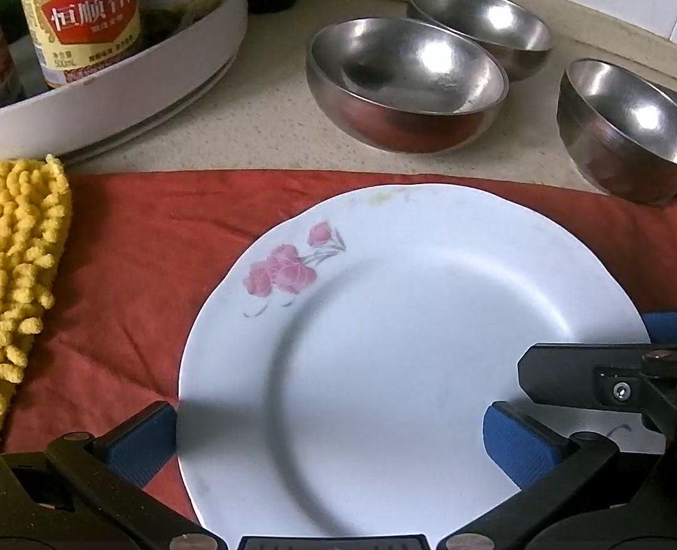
For the log: distance between the surface at (x=322, y=191) and the surface at (x=343, y=390)?
(a) 12.4 cm
(b) 20.3 cm
(c) 4.7 cm
(d) 7.6 cm
a
How much further from the camera does the surface at (x=437, y=181) appear to be than the surface at (x=588, y=541)?
(a) 32.2 cm
(b) 12.7 cm
(c) 20.2 cm
c
Along the viewing direction, how far away is the surface at (x=558, y=520)?
(a) 3.8 cm
(b) 11.2 cm
(c) 6.5 cm
c
How far does the surface at (x=448, y=358) lie from the point of view of this shot?
(a) 7.7 cm
(b) 61.2 cm
(c) 30.7 cm
(d) 15.3 cm
d
how far between the surface at (x=418, y=478) and the surface at (x=448, y=358)
(a) 2.5 cm
(b) 7.0 cm
(c) 4.2 cm
c
From the camera, how far is the surface at (x=343, y=390)?
(a) 141.4 cm
(b) 31.4 cm
(c) 14.8 cm
(d) 66.6 cm
c
